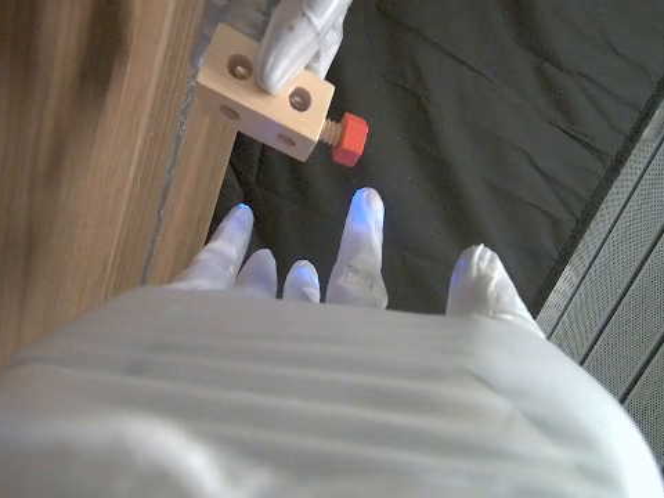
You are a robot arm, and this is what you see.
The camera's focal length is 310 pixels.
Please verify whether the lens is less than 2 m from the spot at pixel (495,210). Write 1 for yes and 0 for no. 1
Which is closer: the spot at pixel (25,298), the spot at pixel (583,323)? spot at pixel (25,298)
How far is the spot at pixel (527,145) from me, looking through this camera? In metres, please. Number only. 0.698
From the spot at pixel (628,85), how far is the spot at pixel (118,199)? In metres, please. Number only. 0.981
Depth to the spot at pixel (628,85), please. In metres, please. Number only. 0.692
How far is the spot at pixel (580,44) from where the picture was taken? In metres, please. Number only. 0.663
